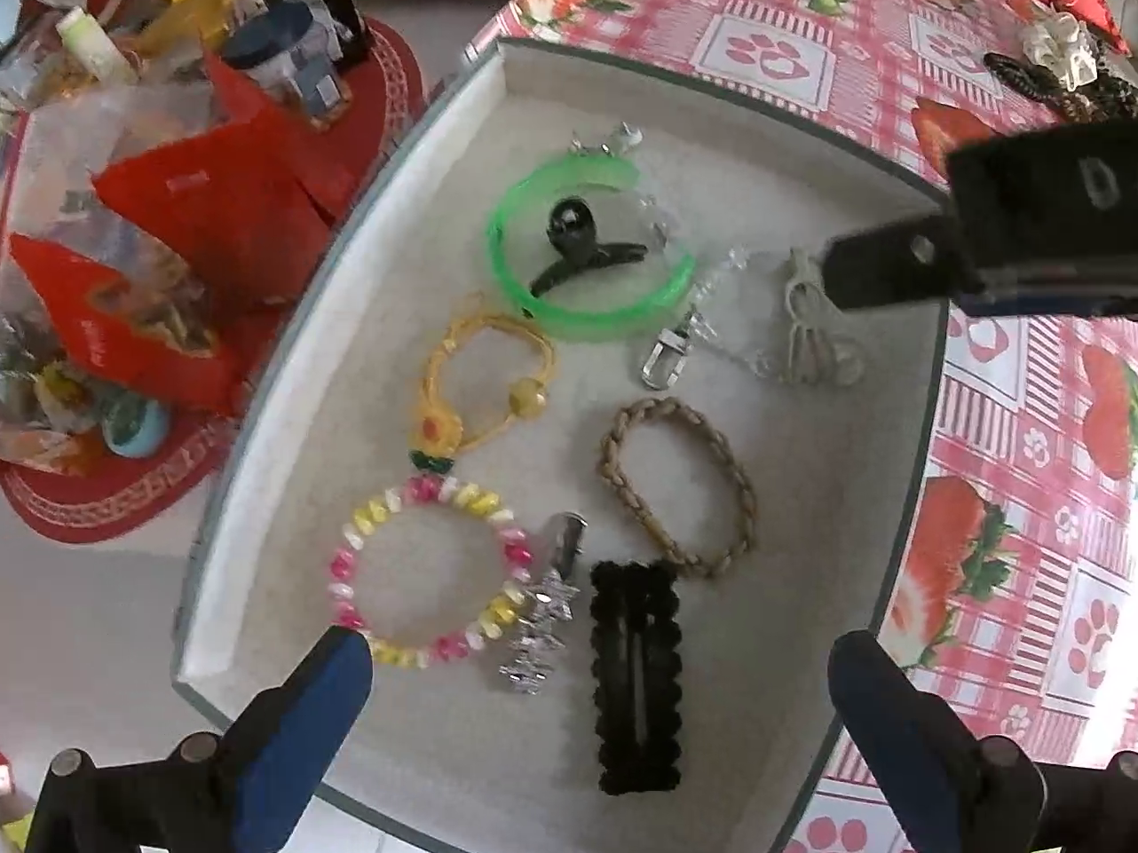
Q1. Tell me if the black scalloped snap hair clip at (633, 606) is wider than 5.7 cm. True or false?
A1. False

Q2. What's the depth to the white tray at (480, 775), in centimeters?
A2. 16.7 cm

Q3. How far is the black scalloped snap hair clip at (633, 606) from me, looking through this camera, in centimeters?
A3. 17.2 cm

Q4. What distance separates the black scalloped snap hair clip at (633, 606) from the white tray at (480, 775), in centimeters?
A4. 8.1 cm

